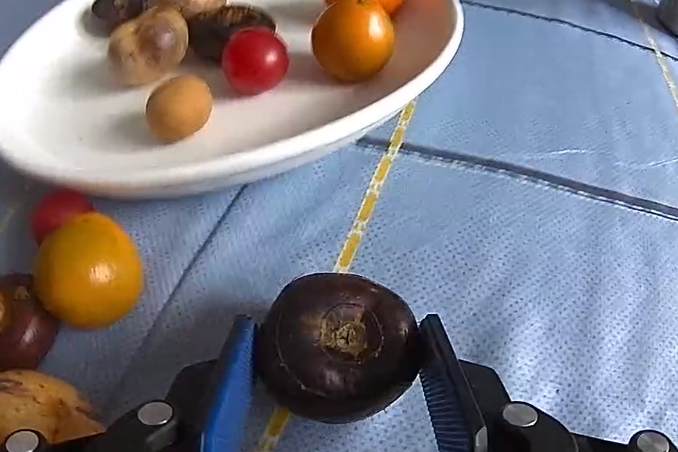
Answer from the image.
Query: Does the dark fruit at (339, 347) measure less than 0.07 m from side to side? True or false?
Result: true
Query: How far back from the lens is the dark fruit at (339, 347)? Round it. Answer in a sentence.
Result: Relative to the camera, the dark fruit at (339, 347) sits at a depth of 0.11 m.
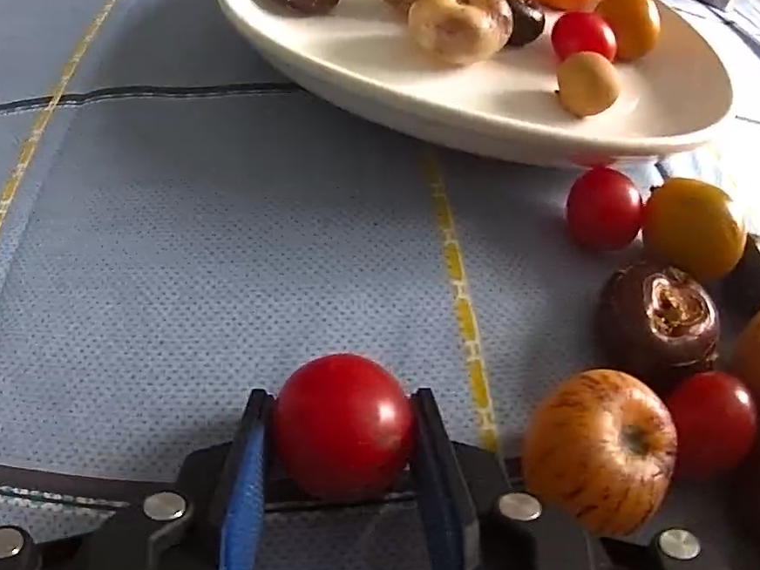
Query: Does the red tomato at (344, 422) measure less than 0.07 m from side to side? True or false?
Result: true
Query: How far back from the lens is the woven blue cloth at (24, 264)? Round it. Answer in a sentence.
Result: Relative to the camera, the woven blue cloth at (24, 264) sits at a depth of 0.15 m.
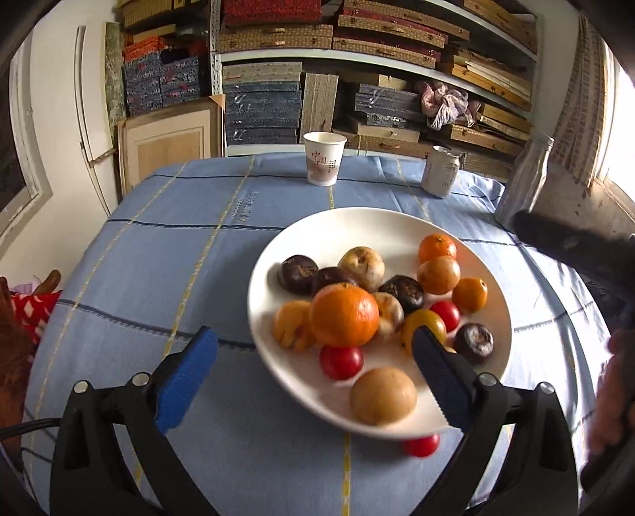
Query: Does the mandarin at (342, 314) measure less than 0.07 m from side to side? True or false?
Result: true
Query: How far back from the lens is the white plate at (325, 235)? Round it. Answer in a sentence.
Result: Relative to the camera, the white plate at (325, 235) sits at a depth of 0.28 m.
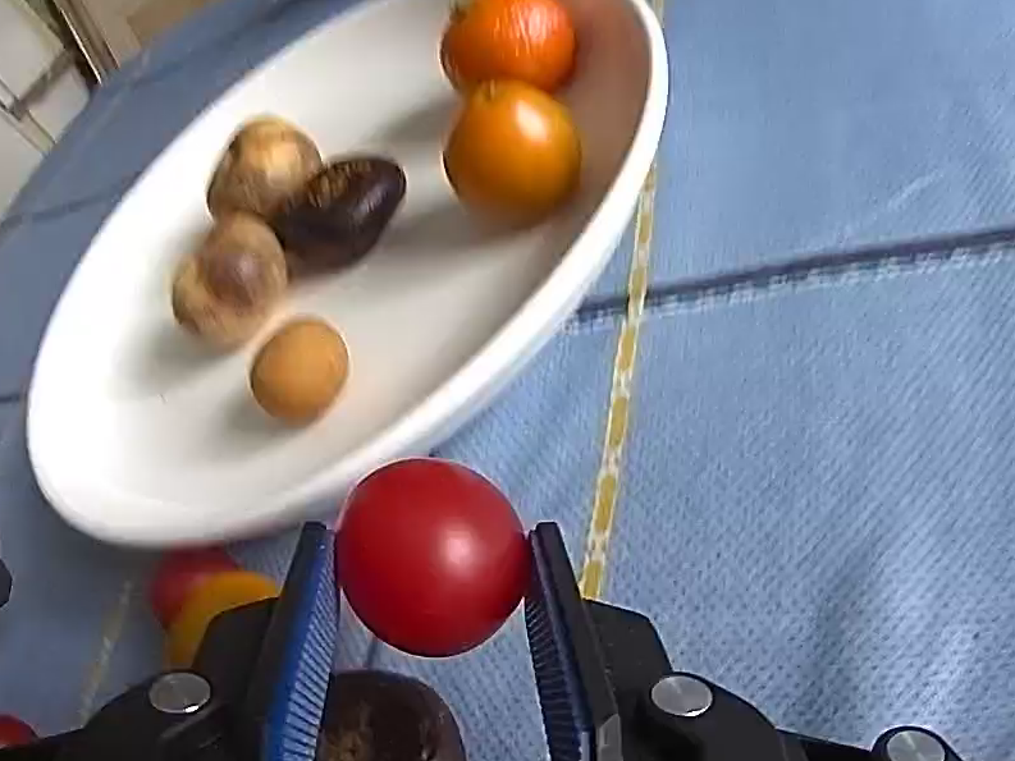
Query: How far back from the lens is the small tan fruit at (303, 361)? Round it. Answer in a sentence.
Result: Relative to the camera, the small tan fruit at (303, 361) sits at a depth of 0.21 m.
